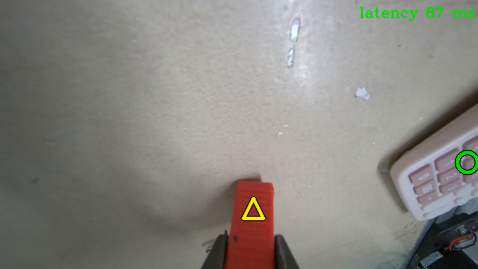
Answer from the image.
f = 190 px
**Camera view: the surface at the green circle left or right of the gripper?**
Should be right.

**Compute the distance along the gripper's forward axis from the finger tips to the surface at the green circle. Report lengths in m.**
Looks like 0.046 m.

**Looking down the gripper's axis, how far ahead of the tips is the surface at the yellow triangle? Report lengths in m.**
That'd be 0.009 m.

